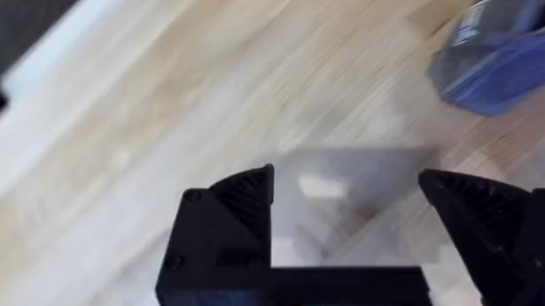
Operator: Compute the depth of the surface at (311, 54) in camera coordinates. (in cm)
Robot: Approximately 35.2 centimeters.
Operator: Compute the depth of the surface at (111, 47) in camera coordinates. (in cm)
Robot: Approximately 40.7 centimeters.
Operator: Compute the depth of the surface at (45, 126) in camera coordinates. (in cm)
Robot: Approximately 40.8 centimeters.
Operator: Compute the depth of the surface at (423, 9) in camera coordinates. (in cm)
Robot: Approximately 33.5 centimeters.
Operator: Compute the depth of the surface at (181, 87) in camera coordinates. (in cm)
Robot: Approximately 37.8 centimeters.
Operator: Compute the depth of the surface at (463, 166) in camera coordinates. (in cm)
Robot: Approximately 30.6 centimeters.
